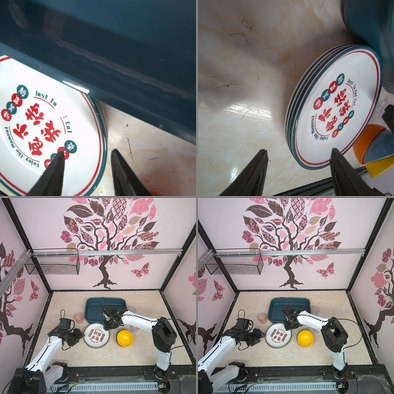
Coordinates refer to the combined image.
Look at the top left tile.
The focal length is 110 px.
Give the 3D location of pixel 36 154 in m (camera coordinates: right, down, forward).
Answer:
(-0.097, 0.081, 0.166)

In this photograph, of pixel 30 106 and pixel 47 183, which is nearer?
pixel 47 183

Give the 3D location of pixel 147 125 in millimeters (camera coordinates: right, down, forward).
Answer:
(64, 33, 154)

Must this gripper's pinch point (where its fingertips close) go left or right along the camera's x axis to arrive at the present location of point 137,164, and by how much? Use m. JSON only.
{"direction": "right", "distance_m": 0.066}

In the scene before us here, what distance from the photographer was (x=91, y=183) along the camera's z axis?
0.14 m

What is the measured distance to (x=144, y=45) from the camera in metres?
0.13

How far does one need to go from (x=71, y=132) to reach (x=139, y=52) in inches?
4.91

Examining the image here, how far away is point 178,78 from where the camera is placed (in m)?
0.13

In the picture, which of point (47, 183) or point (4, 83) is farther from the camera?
point (4, 83)

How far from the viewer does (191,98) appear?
0.436ft

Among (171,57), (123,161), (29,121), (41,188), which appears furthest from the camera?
(29,121)

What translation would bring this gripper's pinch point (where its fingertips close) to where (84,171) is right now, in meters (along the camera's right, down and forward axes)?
(-0.008, 0.044, 0.051)

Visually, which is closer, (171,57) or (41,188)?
(41,188)

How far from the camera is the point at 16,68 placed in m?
0.13

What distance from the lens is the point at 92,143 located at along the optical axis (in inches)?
5.44

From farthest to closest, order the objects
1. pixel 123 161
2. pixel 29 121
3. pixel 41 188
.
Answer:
1. pixel 29 121
2. pixel 123 161
3. pixel 41 188

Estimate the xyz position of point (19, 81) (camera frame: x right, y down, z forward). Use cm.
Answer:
(-10.7, -2.1, 13.9)

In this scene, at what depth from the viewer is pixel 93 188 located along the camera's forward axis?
0.14 metres

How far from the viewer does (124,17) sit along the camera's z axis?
0.406 ft

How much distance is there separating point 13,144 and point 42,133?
6.4 cm

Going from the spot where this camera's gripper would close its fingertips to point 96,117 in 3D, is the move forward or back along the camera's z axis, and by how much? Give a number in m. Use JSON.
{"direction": "forward", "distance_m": 0.029}

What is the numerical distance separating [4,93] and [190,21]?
0.24 metres

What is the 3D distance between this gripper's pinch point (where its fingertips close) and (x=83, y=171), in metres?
0.07

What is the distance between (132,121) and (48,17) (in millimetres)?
169

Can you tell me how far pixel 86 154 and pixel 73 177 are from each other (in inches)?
1.59

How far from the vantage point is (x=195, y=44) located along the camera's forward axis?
12.2cm
